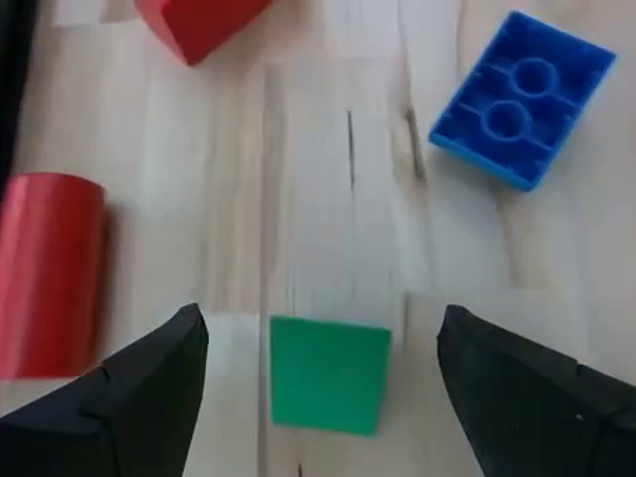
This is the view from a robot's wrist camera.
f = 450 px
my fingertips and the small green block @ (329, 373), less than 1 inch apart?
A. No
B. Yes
B
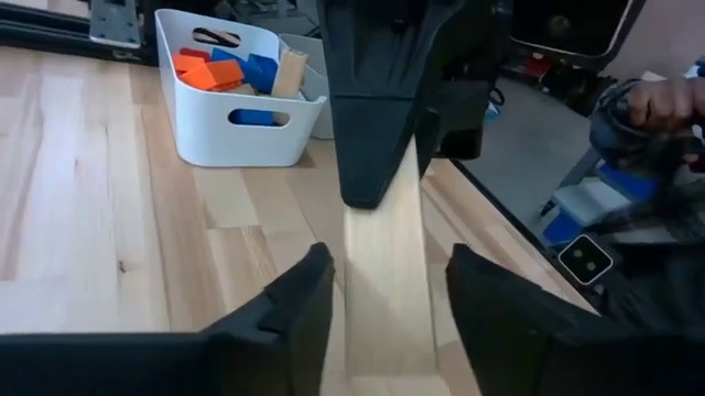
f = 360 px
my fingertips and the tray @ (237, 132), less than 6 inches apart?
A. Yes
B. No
B
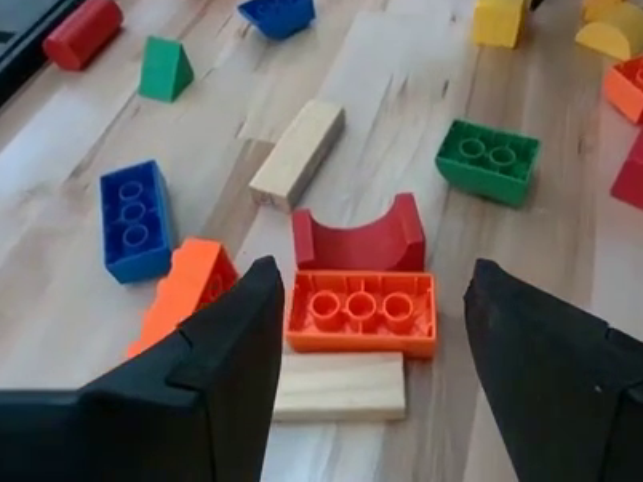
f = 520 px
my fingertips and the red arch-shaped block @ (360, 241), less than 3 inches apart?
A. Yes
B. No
B
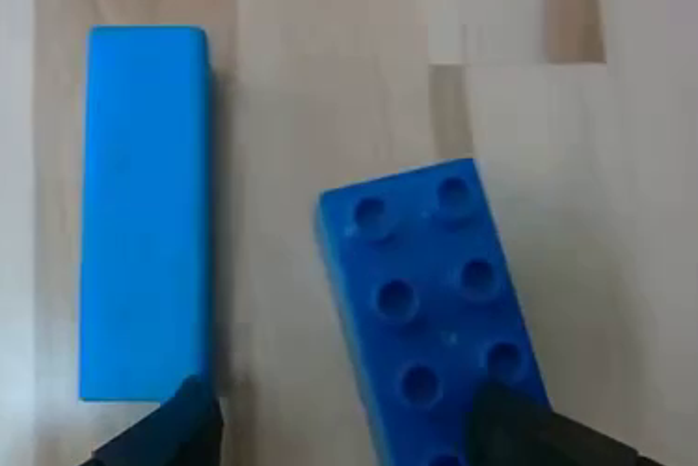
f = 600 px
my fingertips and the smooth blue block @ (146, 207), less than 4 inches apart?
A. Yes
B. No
A
